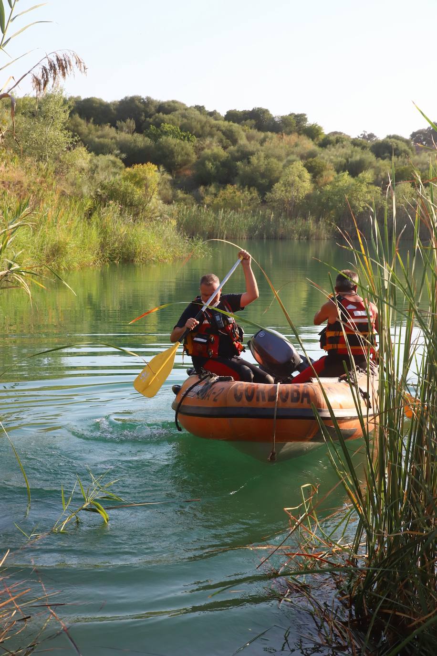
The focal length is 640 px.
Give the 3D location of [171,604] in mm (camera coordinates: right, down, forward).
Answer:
(-194, 1151, 2654)

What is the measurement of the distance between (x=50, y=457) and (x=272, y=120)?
196 ft

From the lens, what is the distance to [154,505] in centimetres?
375

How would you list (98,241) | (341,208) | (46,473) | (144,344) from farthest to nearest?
1. (341,208)
2. (98,241)
3. (144,344)
4. (46,473)

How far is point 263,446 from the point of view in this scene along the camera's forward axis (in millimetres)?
4340

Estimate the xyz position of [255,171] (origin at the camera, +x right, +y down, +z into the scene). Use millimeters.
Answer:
(2428, -10159, 41250)

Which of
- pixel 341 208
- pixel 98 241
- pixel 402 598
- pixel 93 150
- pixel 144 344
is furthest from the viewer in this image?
pixel 93 150

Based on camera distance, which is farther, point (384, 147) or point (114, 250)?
point (384, 147)

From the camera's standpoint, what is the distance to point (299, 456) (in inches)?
180

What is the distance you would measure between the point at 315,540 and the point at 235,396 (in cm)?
140

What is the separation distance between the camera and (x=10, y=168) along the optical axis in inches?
489

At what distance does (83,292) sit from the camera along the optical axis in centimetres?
1184

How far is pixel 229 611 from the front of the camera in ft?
8.52

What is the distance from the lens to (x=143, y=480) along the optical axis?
4.16 m

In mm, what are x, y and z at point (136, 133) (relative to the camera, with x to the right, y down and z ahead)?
(-6305, -14894, 48750)

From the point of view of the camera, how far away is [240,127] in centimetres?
5347

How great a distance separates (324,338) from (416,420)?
3.08 meters

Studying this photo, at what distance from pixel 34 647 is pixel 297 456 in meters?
2.62

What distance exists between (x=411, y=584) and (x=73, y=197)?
14787 millimetres

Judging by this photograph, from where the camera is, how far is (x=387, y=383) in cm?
224

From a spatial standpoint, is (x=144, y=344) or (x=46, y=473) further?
(x=144, y=344)

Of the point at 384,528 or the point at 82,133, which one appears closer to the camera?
the point at 384,528

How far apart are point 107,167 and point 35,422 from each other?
20916 millimetres
